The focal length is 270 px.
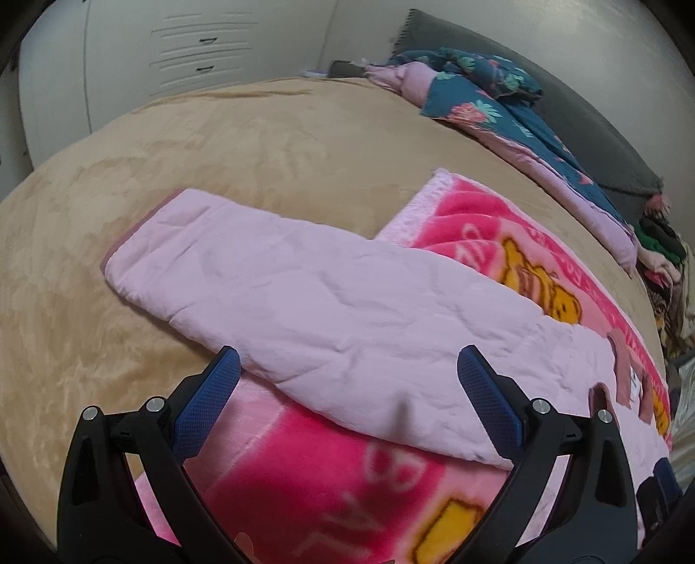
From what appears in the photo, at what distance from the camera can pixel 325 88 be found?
795 millimetres

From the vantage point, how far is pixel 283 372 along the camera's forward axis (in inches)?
6.13

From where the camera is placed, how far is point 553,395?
17.5 centimetres

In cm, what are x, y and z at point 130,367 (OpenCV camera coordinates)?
(-17.0, 7.2, 15.0)

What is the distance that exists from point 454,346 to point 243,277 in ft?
0.547

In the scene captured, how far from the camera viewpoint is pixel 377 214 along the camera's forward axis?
13.56 inches

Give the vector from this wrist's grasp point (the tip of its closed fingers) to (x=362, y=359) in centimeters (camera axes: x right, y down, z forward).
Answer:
(1.0, 1.8, 3.4)

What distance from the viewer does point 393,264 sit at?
0.233 m

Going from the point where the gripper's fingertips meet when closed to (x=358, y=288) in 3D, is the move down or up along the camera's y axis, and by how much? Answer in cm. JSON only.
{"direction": "up", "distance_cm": 2.6}

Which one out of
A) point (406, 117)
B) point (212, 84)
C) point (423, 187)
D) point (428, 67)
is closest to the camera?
point (423, 187)

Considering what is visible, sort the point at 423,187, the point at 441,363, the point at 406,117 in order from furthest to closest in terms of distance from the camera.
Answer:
1. the point at 406,117
2. the point at 423,187
3. the point at 441,363

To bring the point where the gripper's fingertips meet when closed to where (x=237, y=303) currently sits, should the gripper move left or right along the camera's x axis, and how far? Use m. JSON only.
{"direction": "left", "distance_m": 0.076}

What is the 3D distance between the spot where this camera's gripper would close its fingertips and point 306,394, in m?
0.052

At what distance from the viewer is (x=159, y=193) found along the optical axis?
0.280m

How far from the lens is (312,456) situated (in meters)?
0.143

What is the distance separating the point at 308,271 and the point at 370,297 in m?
0.053

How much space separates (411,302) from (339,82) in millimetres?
1117

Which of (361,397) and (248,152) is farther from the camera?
(248,152)

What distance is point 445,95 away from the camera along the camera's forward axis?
0.870m

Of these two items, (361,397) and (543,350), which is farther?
(543,350)

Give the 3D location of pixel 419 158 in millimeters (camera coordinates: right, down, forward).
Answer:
(164, -267, 546)

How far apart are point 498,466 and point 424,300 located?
153 millimetres

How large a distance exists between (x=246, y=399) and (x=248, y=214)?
0.174m

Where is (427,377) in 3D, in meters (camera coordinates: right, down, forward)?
(0.054, 0.067, 0.164)

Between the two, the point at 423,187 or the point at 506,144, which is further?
the point at 506,144

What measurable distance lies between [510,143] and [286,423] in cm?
109.3

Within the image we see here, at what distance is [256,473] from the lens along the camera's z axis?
129 millimetres
